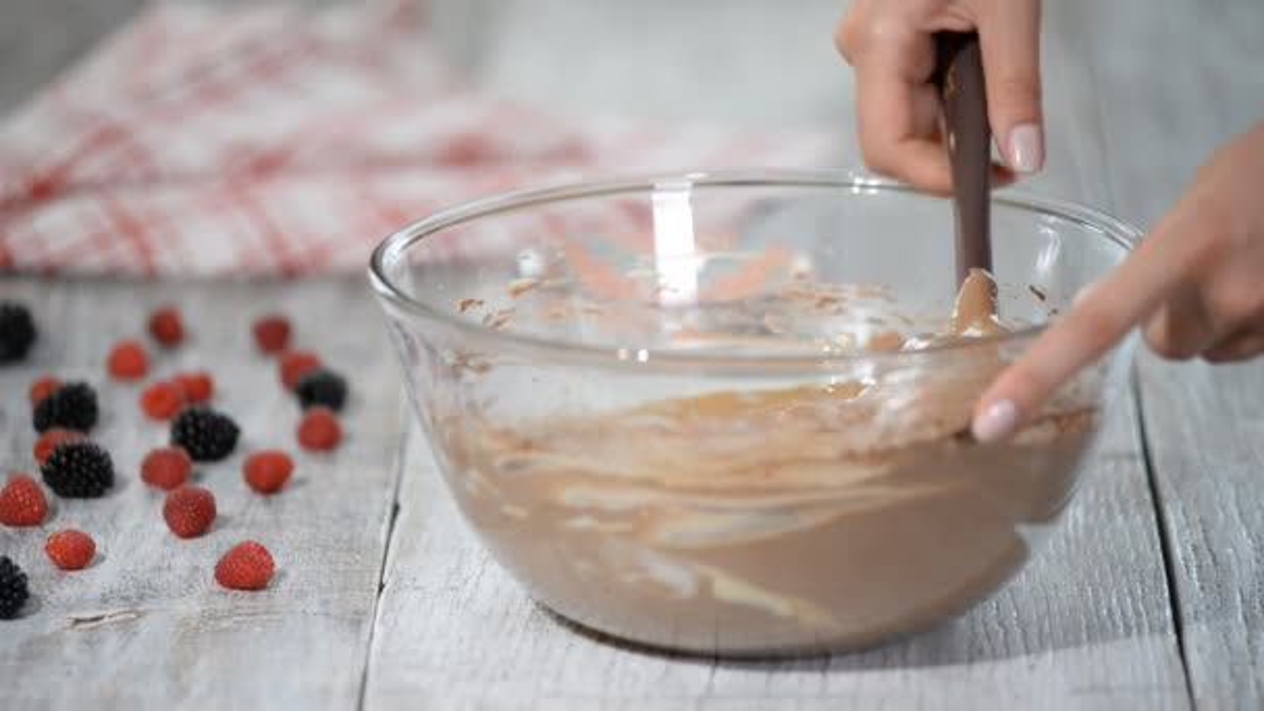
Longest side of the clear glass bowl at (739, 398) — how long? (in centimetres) about 21.8 cm
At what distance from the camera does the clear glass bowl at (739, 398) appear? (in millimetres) about 920 mm
